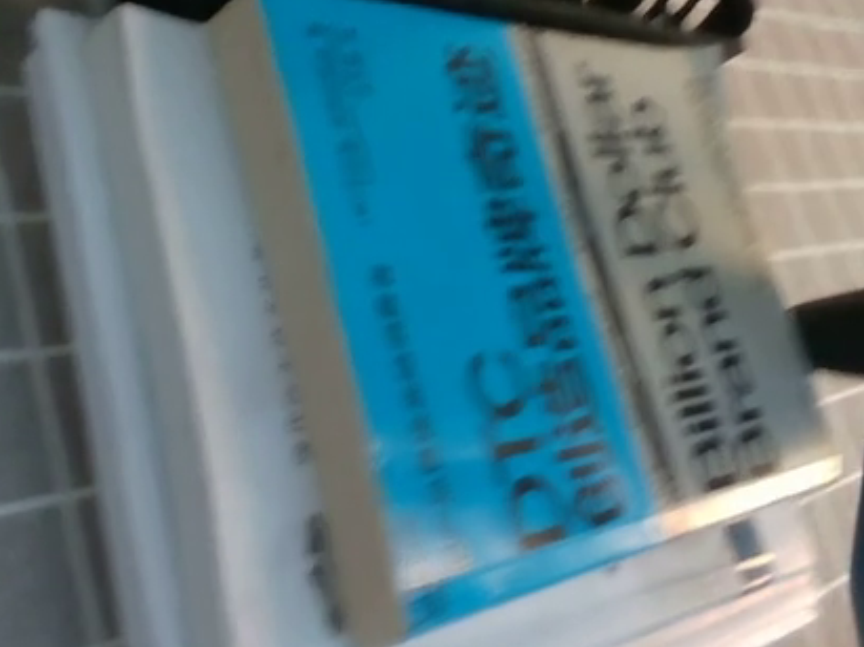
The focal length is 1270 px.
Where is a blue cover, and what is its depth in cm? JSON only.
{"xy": [385, 162], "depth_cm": 37.1}
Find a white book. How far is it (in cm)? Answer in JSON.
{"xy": [217, 435], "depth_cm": 32.2}
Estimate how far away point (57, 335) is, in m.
0.36
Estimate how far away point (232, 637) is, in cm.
29.8
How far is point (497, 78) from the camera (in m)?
0.43
